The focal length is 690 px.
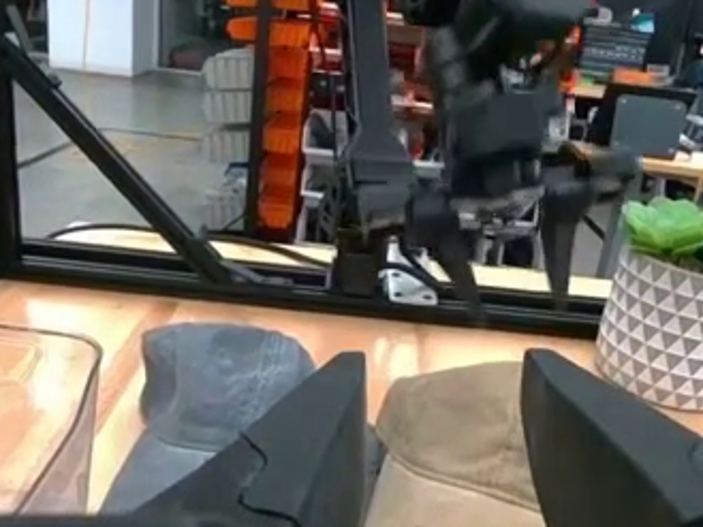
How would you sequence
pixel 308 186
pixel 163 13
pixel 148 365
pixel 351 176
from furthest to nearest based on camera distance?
pixel 163 13 > pixel 308 186 > pixel 351 176 > pixel 148 365

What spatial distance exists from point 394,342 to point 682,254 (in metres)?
0.26

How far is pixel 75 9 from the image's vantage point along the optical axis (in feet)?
16.23

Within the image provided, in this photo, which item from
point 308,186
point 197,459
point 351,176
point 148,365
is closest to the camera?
point 197,459

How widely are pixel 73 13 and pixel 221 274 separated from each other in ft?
16.41

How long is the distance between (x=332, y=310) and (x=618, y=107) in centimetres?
182.5

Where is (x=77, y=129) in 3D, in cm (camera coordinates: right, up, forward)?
(-25.0, 12.4, 63.4)

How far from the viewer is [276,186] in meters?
2.70

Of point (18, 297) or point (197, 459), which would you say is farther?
point (18, 297)

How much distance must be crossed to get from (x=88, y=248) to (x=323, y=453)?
2.314ft

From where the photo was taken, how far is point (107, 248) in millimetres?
725

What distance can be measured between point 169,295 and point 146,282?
26 mm

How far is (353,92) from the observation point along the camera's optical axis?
2.093 feet

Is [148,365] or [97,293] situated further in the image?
[97,293]

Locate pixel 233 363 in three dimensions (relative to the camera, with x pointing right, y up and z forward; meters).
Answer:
(-0.077, -0.066, 0.455)

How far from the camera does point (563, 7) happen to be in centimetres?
38.7

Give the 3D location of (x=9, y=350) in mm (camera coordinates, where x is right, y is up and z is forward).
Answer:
(-198, -51, 401)

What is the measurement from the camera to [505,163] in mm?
417

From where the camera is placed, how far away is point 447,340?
0.66m

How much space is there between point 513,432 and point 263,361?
170mm

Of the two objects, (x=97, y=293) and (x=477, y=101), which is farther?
(x=97, y=293)

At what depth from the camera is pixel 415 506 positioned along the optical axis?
0.39 m

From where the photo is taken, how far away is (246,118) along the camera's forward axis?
266.7cm
